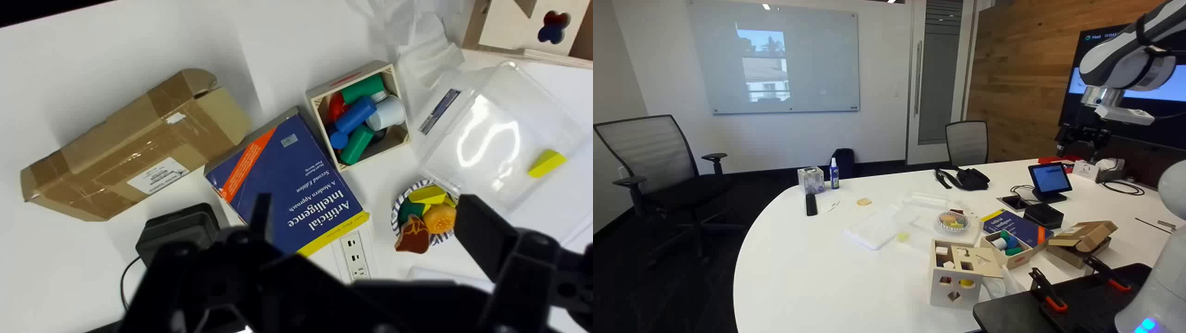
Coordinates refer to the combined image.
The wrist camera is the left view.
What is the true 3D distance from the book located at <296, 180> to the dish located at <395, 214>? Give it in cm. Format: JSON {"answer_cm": 20.0}
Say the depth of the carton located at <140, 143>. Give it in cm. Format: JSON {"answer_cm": 44.5}
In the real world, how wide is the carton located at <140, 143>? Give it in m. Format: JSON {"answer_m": 0.128}
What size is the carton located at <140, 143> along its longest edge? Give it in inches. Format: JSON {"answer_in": 11.6}
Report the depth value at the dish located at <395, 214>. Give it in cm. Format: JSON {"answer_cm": 61.6}
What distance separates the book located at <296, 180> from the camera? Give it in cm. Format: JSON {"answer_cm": 55.2}
